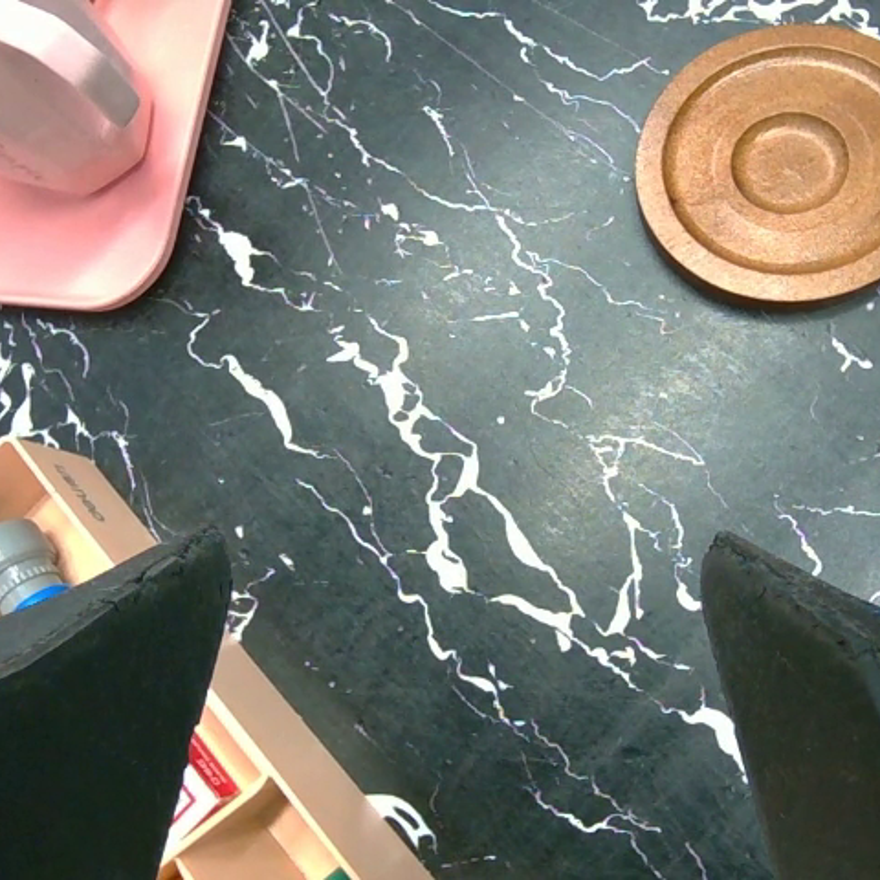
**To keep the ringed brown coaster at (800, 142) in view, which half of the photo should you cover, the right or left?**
left

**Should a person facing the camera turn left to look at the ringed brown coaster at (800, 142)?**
yes

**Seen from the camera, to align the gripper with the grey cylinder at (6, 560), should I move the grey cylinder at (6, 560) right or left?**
right

